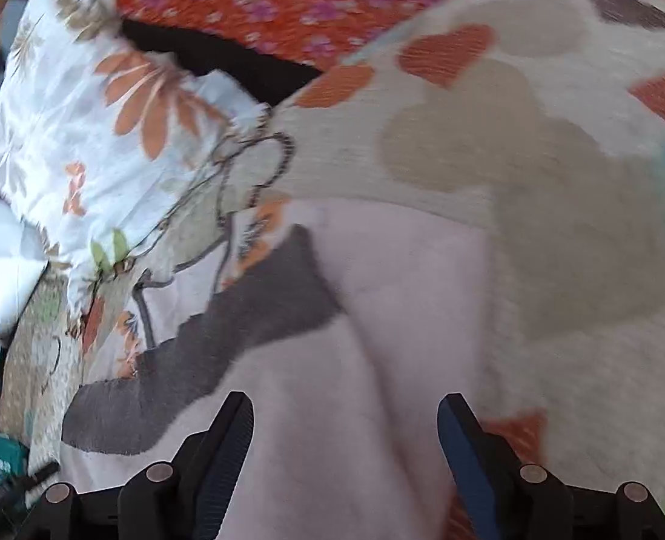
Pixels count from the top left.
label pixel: Can't see any label
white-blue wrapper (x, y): Not visible
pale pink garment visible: Yep
